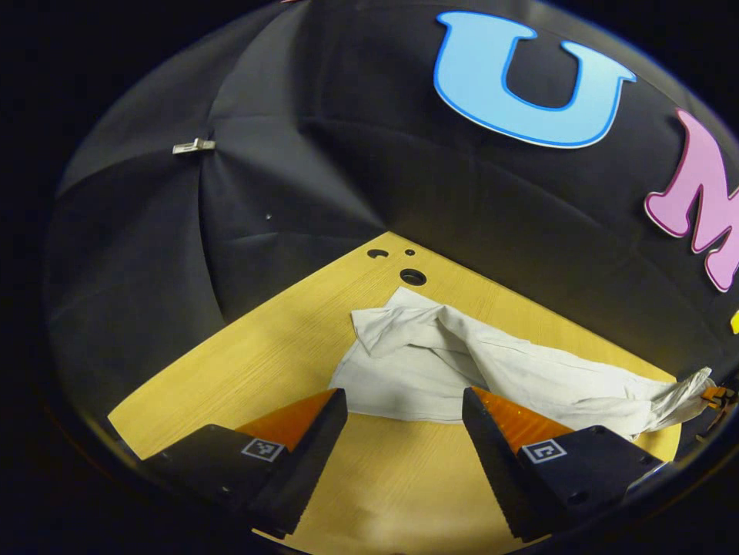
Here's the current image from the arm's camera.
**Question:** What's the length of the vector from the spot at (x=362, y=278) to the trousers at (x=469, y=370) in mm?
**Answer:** 262 millimetres

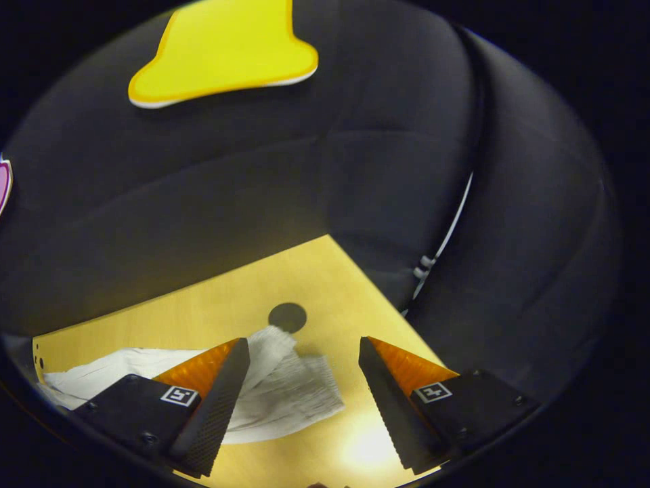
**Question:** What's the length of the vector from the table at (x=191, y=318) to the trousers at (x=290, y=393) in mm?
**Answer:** 202 millimetres

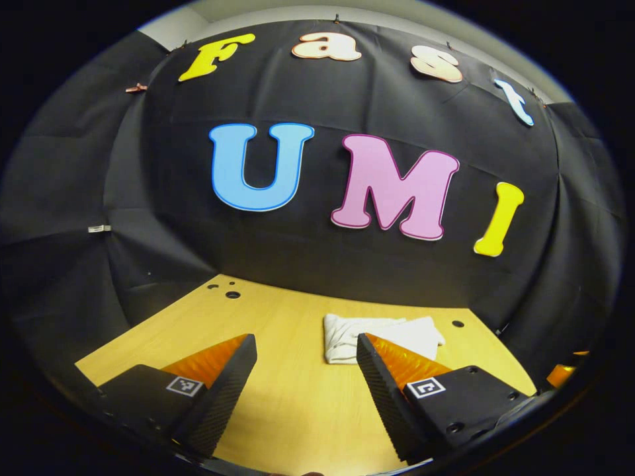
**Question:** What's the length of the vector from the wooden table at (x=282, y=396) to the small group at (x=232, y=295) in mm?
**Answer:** 454 millimetres

